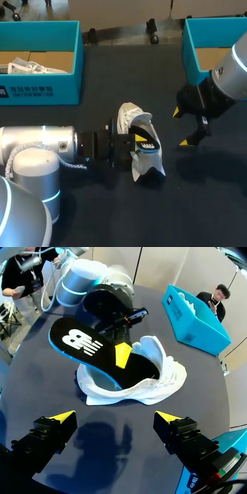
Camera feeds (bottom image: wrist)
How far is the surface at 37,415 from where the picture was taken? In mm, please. around 202 mm
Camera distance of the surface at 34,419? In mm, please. around 195 mm
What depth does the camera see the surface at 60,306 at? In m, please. around 0.405 m
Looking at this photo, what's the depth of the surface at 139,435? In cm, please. around 23.4 cm
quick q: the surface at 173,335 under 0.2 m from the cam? nope
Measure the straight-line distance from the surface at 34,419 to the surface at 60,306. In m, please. around 0.507 m
